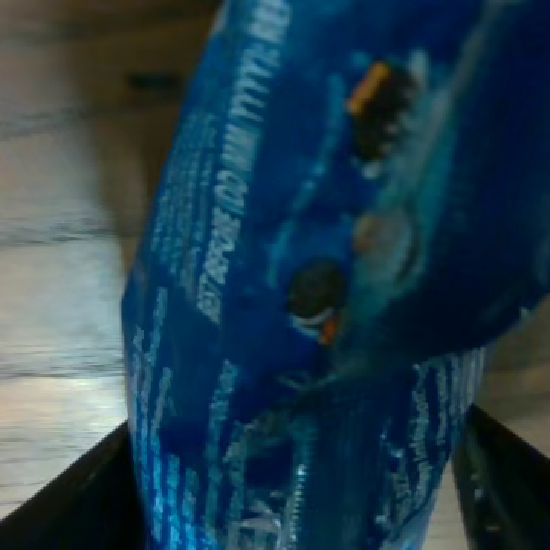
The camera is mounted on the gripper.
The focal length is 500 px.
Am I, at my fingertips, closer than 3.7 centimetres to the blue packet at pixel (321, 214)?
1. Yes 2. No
2
